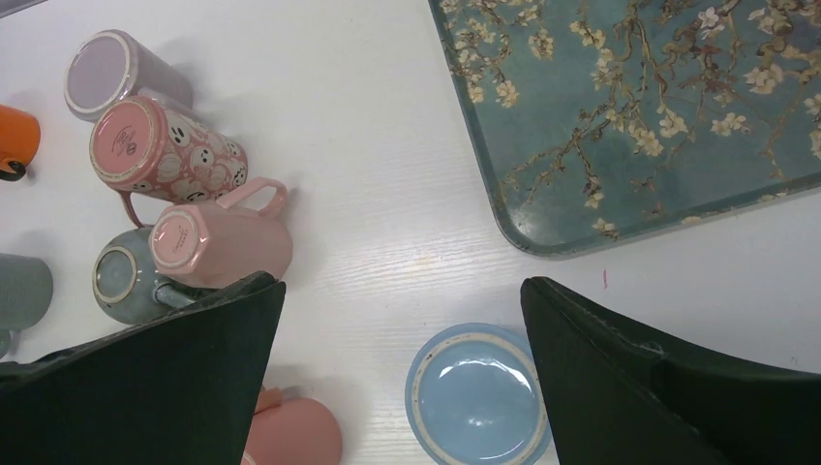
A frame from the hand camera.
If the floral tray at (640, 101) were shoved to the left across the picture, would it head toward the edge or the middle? the middle
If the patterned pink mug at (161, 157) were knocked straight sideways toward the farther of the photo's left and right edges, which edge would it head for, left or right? right
